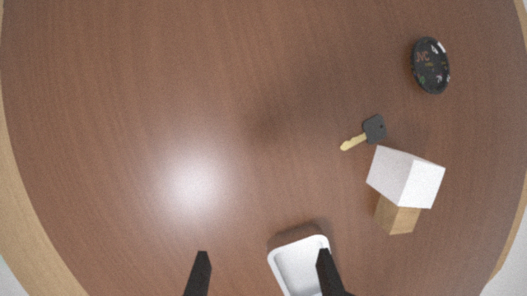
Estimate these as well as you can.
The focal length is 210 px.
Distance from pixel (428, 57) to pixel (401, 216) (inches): 7.7
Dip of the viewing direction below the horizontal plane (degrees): 77
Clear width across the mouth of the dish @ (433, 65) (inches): 2.5
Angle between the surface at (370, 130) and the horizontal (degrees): 0
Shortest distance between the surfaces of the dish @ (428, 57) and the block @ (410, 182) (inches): 3.1
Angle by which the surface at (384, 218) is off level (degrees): 90
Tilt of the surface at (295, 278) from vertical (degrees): 90
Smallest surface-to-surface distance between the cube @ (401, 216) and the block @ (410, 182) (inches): 0.2
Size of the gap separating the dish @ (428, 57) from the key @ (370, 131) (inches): 2.6
